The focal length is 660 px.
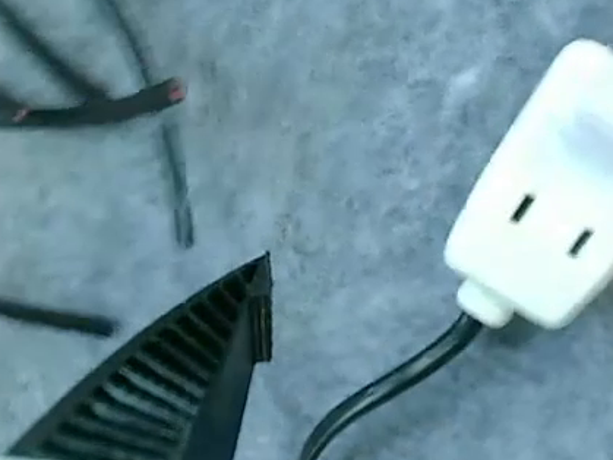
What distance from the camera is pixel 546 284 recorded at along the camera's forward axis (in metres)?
0.127

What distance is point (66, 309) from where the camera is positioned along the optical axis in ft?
0.635

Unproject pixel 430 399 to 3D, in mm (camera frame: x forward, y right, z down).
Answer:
(163, 30, 41)

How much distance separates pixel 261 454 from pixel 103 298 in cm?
6.1

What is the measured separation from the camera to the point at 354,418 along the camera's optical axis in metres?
0.166

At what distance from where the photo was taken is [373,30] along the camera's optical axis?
141 millimetres

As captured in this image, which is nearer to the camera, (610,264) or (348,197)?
(610,264)

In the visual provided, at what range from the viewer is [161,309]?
0.182 meters

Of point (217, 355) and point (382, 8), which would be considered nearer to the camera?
point (217, 355)

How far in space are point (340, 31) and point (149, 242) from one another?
7.6cm

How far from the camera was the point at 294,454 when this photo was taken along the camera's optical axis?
0.181 metres

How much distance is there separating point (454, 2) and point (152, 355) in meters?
0.091

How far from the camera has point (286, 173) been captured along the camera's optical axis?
0.519 feet

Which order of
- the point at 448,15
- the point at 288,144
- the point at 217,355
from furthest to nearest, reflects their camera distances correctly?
the point at 288,144, the point at 448,15, the point at 217,355

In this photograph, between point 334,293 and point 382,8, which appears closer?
point 382,8

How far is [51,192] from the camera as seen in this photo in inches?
7.20

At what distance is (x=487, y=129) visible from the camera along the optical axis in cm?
14.0

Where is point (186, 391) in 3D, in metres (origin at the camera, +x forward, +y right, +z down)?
(0.097, -0.017, 0.023)

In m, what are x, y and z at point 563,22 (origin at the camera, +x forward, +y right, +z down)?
(0.129, 0.051, -0.041)

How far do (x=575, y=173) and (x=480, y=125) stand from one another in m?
0.027

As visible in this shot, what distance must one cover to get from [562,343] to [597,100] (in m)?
0.060

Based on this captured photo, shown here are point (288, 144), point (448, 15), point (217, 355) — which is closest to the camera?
point (217, 355)

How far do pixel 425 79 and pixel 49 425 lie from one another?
3.87 inches
